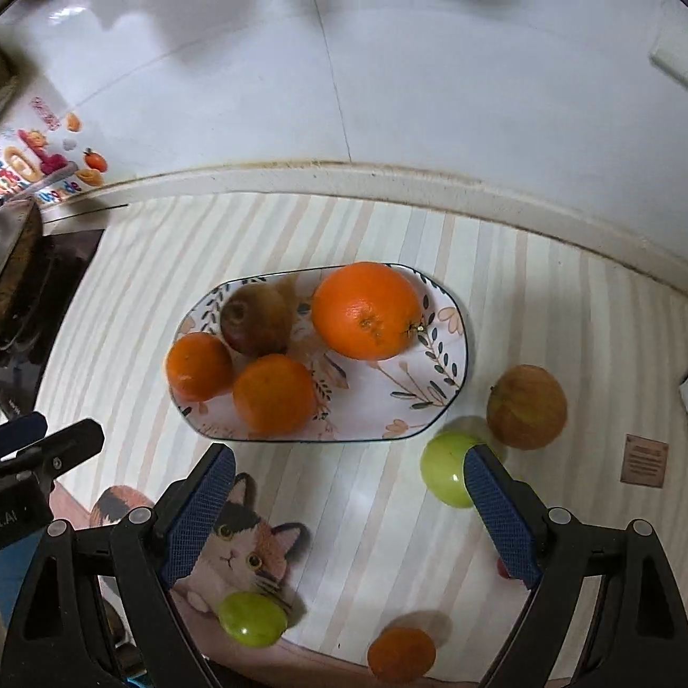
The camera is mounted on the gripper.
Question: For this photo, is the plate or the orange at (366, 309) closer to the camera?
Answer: the orange

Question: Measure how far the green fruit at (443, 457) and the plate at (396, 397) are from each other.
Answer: approx. 0.070m

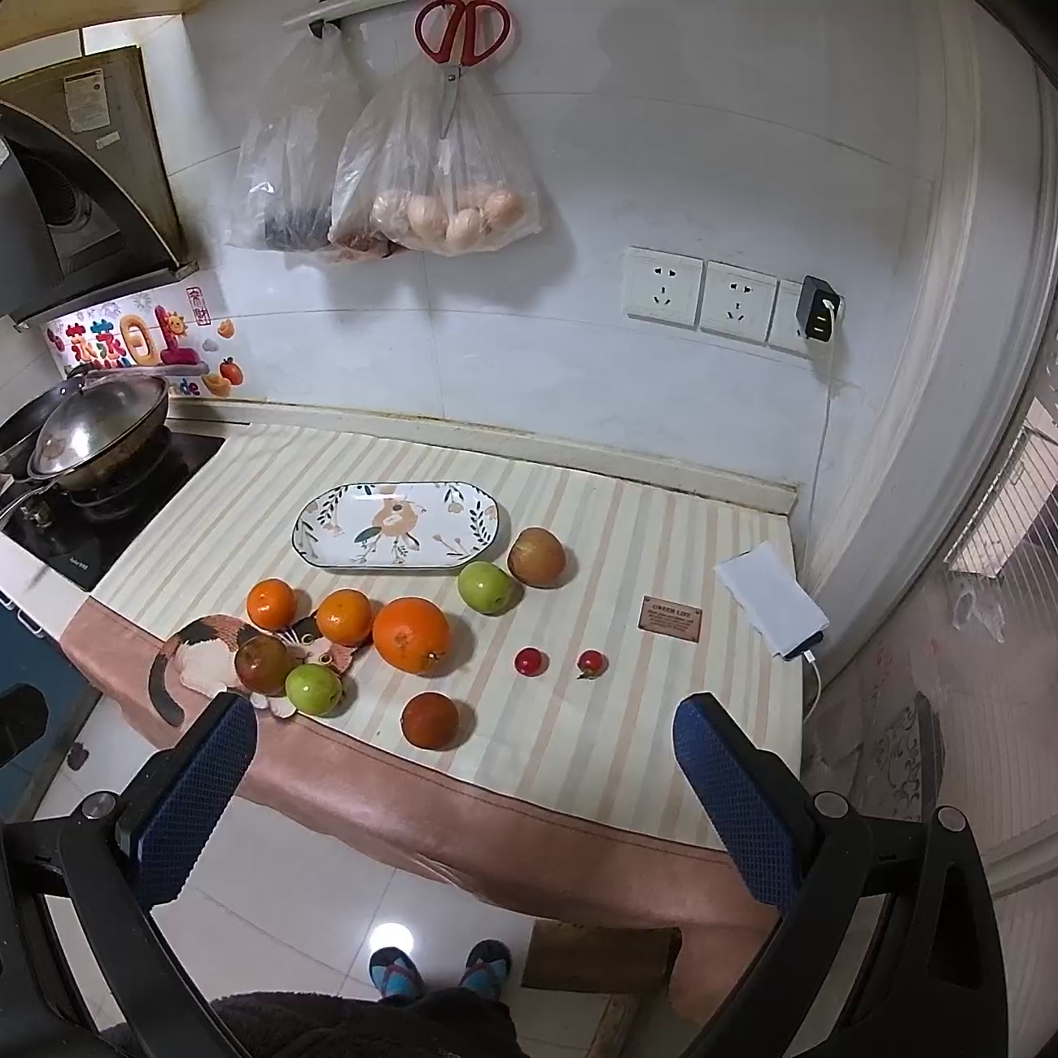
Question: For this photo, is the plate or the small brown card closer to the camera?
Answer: the small brown card

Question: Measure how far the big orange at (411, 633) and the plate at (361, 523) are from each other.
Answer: approx. 0.245m

